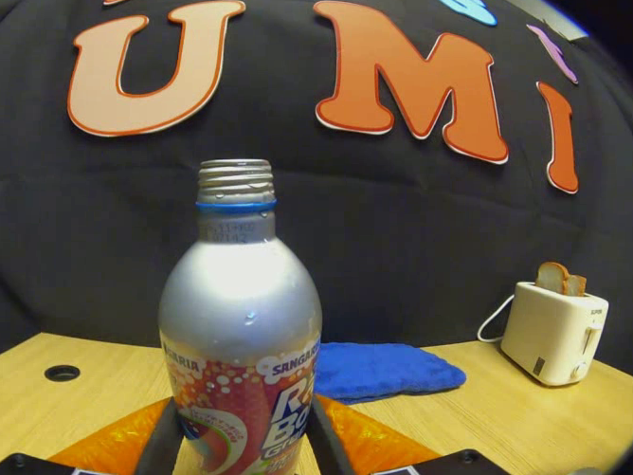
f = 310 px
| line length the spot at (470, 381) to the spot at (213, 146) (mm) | 516 |
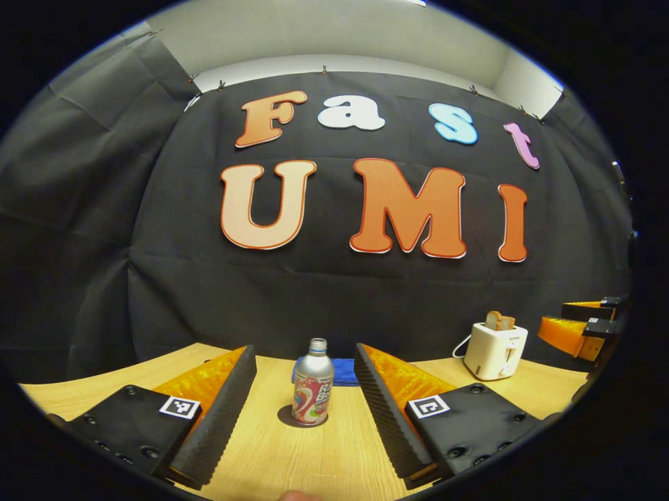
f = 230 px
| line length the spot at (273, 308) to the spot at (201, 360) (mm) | 286 |
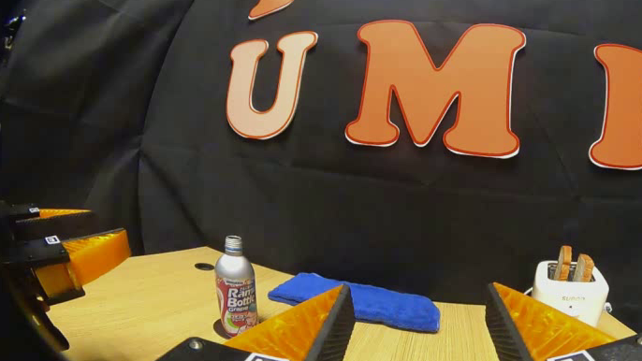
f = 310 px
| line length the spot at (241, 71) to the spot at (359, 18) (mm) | 374 |
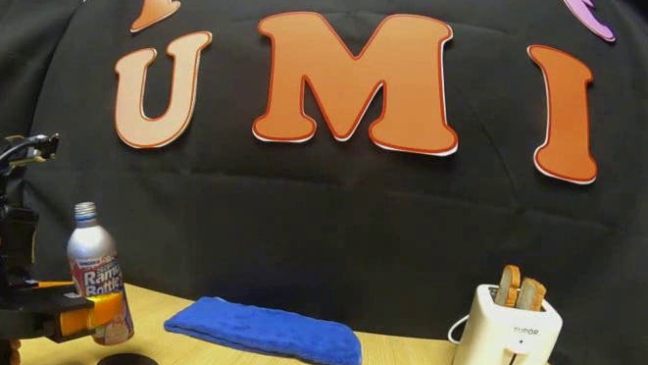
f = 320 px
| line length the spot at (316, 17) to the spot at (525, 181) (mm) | 516 |
